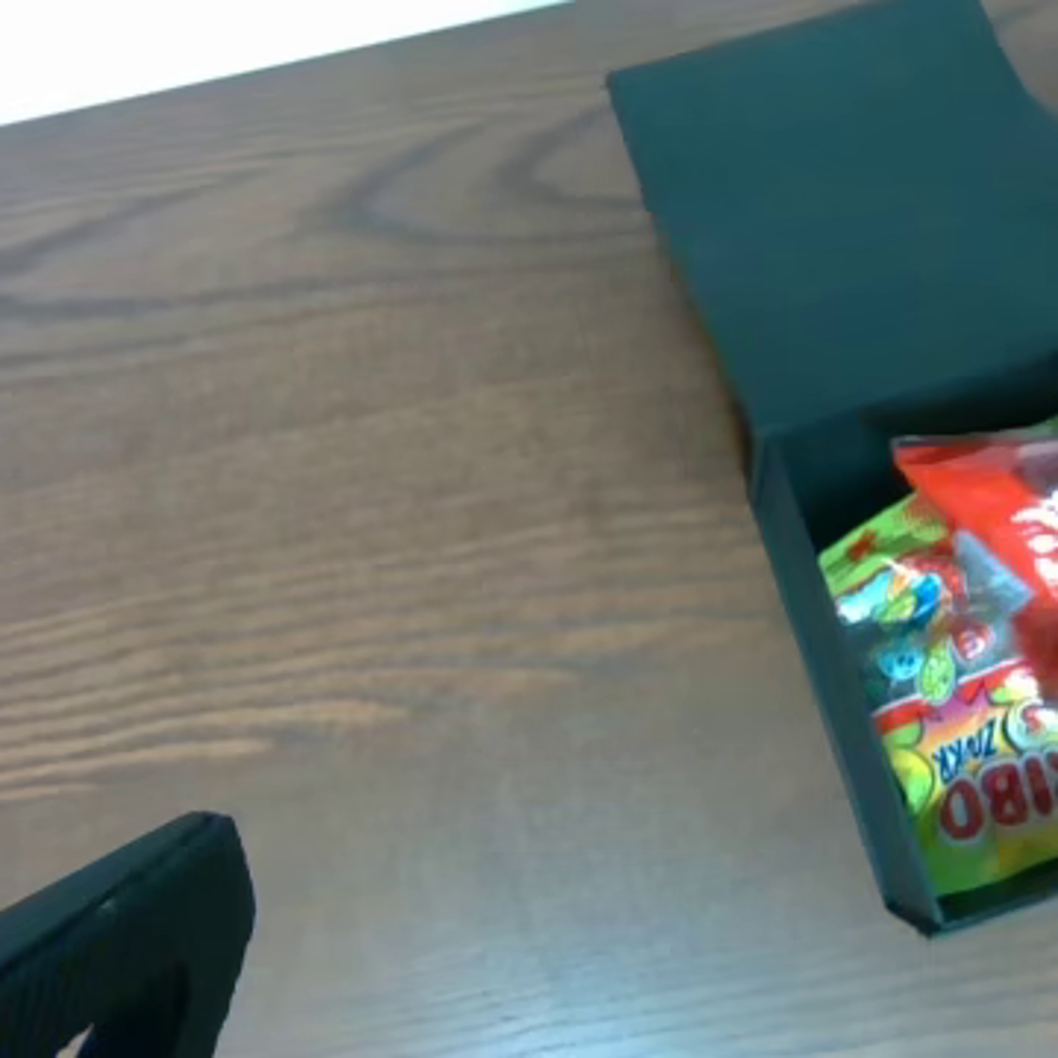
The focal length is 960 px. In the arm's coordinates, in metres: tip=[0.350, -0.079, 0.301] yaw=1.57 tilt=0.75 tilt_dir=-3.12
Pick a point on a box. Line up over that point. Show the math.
Box: at (947, 280)
Spot straight below the gripper: (689, 830)
Gap right in the image: about 0.107 m
Gap up in the image: about 0.216 m
Image right, in the arm's axes = (cos(yaw), sin(yaw)) = (cos(1.57), sin(1.57)) = (0.001, 1.000)
Image up, in the arm's axes = (-sin(yaw), cos(yaw)) = (-1.000, 0.001)
Move = gap right * image right + gap up * image up = 0.107 * (0.001, 1.000) + 0.216 * (-1.000, 0.001) = (-0.216, 0.107) m
Target = tip + move = (0.350, -0.079) + (-0.216, 0.107) = (0.134, 0.028) m
Length of the move = sqrt((-0.216)^2 + 0.107^2) = 0.241 m
Lined up before the move (within 0.02 m)? 0.241 >= 0.02, so no
